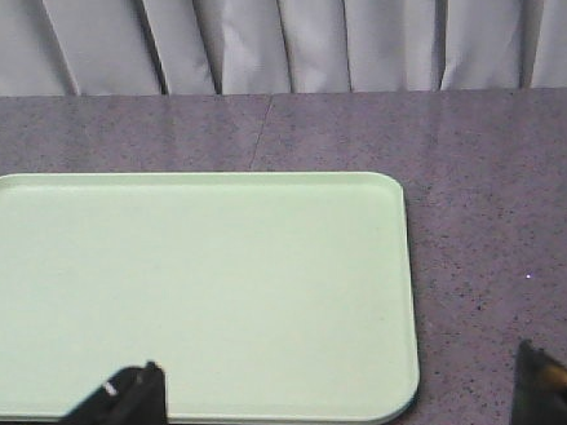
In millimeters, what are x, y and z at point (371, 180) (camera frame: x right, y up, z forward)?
(76, 28, 545)

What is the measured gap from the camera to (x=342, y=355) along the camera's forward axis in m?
0.39

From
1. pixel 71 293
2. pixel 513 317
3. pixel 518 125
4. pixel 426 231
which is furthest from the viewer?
pixel 518 125

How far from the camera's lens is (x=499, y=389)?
0.36m

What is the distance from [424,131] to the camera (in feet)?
2.08

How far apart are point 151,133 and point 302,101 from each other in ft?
0.55

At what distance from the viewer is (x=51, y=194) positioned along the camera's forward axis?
0.57 meters

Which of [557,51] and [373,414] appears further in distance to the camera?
[557,51]

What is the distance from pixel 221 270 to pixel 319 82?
1.120ft

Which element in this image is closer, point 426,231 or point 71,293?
point 71,293

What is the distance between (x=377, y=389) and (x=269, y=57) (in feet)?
1.51

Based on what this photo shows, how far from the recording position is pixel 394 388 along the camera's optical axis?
364mm

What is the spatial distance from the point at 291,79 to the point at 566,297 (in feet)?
1.41

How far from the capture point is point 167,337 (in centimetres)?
41.4

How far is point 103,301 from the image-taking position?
445mm

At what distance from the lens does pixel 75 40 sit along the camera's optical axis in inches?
29.13

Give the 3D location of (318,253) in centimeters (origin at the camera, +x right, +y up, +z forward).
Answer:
(2.6, -3.1, 47.4)

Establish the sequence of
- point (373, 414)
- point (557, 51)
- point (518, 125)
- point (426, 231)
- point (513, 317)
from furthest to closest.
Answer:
point (557, 51) > point (518, 125) > point (426, 231) > point (513, 317) > point (373, 414)

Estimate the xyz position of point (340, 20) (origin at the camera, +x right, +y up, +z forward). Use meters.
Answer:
(0.062, 0.210, 0.701)

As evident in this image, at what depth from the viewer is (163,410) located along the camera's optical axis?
4.50 inches

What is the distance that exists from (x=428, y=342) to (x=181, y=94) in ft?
1.54

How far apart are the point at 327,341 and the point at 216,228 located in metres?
0.15
